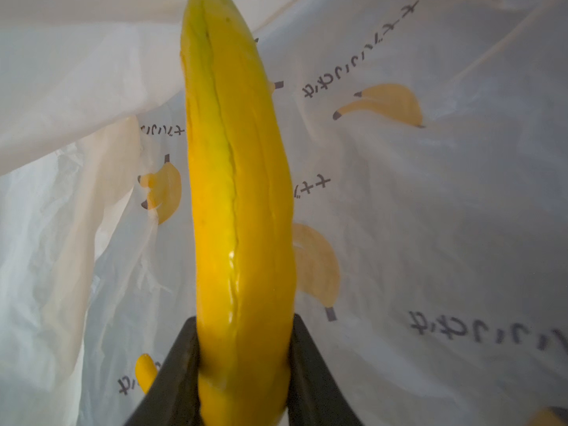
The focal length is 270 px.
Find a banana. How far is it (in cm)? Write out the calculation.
Location: (238, 182)
Endpoints: (192, 204), (293, 198)
Size in pixels = sqrt((293 - 192)**2 + (204 - 198)**2) = 101 px
Physical size ~ 3.0 cm
Distance from the camera = focal length * physical size / size in pixels = 270 * 3.0 / 101 = 8.0 cm
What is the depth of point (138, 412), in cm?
6.4
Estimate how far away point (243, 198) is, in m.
0.07
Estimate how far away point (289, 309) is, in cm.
8.1
